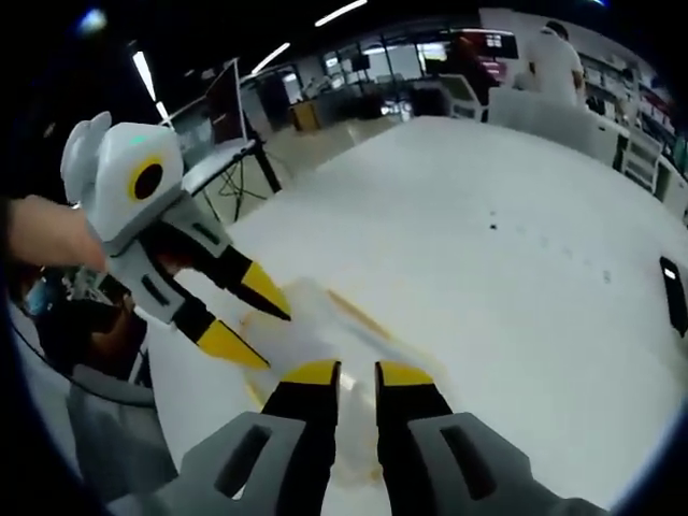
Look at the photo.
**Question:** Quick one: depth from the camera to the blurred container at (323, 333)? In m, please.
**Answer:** 0.249 m

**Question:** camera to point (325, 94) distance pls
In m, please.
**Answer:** 3.817 m

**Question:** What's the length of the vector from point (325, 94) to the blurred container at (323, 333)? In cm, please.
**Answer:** 508.8 cm

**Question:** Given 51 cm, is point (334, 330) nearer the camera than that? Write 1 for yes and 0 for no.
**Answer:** 1

